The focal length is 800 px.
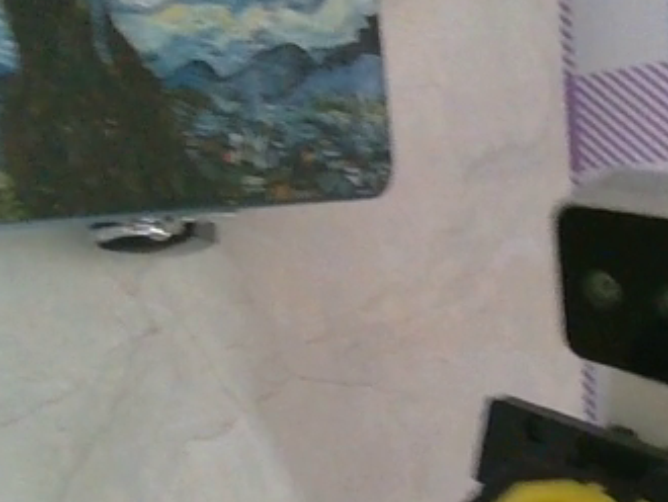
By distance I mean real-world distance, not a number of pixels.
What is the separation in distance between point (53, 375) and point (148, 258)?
5.6 cm

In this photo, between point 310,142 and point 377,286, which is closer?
point 310,142

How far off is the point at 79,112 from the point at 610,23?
65.0 centimetres

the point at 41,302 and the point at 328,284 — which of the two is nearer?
the point at 41,302

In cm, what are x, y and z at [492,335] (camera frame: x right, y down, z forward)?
(10.7, 5.7, 52.8)

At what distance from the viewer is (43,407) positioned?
0.818 ft

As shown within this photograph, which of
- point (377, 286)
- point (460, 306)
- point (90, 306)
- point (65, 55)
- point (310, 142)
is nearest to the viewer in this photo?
point (65, 55)

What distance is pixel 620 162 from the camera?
0.724 m

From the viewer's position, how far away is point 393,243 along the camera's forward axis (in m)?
0.430

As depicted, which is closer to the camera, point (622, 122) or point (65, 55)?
point (65, 55)

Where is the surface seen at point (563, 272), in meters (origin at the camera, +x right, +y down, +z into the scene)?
(0.053, 0.005, 0.179)

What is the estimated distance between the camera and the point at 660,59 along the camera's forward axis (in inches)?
27.47

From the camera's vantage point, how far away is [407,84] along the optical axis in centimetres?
45.2

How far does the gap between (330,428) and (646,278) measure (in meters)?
0.231

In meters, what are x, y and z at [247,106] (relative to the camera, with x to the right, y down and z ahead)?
(-0.023, -0.039, 0.220)

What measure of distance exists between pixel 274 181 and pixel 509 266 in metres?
0.359

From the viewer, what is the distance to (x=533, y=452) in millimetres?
195

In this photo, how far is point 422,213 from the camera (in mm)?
458

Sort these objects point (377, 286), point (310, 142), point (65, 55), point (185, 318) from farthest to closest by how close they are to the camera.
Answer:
point (377, 286), point (185, 318), point (310, 142), point (65, 55)

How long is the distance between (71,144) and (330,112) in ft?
0.327

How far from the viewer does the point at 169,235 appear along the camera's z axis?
239 mm

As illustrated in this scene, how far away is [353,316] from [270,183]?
0.578 ft

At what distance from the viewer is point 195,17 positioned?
0.676 feet
